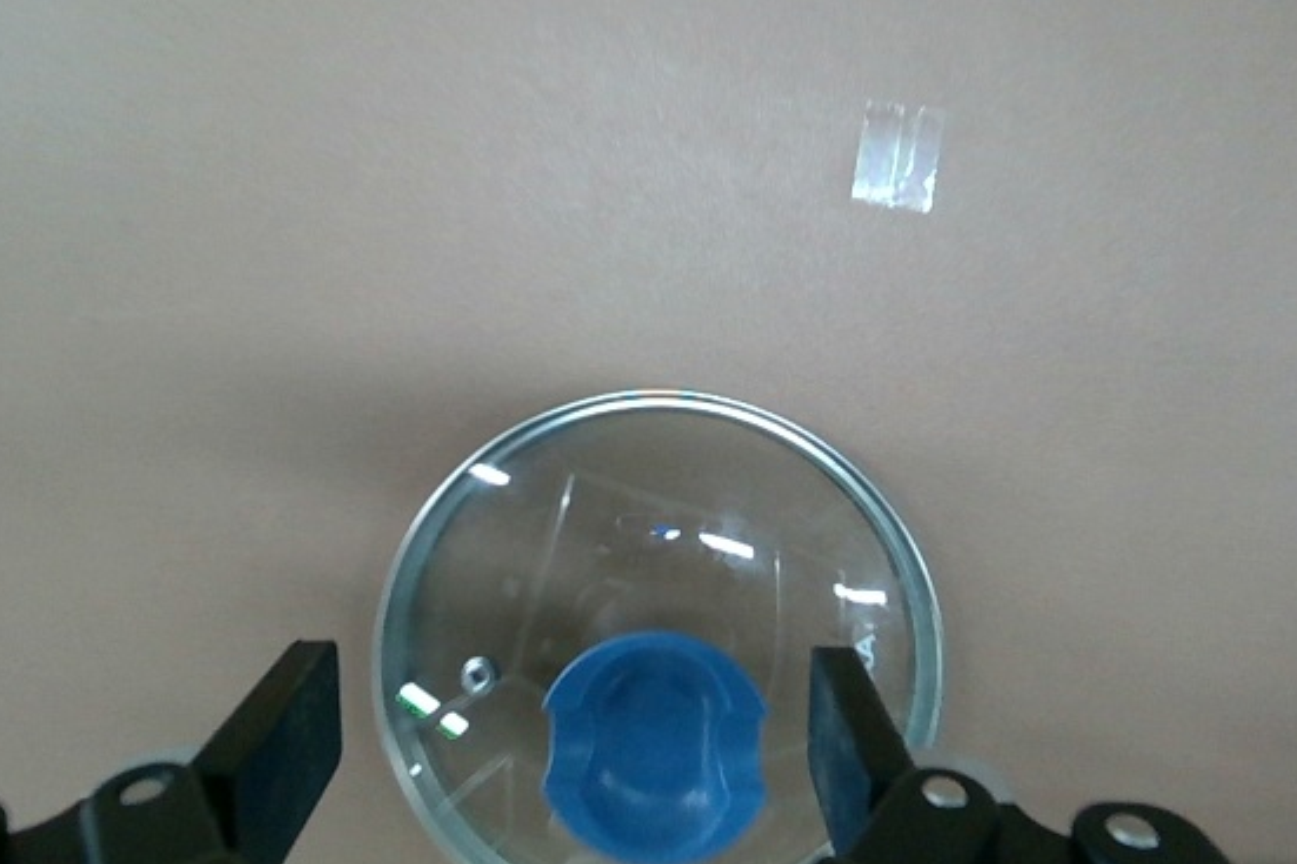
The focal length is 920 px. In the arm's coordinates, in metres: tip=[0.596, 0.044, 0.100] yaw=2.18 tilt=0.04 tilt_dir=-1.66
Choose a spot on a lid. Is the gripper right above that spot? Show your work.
Lid: pixel (613, 594)
Where the gripper would land: (611, 510)
Error right in the picture ≈ 0.000 m
Error up in the picture ≈ -0.026 m
Picture right, in the arm's axes = (cos(yaw), sin(yaw)) = (cos(2.18), sin(2.18)) = (-0.572, 0.820)
Picture up, in the arm's axes = (-sin(yaw), cos(yaw)) = (-0.820, -0.572)
Move = error right × picture right + error up × picture up = 0.000 × (-0.572, 0.820) + (-0.026) × (-0.820, -0.572) = (0.021, 0.015) m
New position = tip + move = (0.596, 0.044) + (0.021, 0.015) = (0.617, 0.059) m
Length of the move = √(0.021² + 0.015²) = 0.026 m
Lined up (within 0.02 m)? 0.026 ≥ 0.02, so no
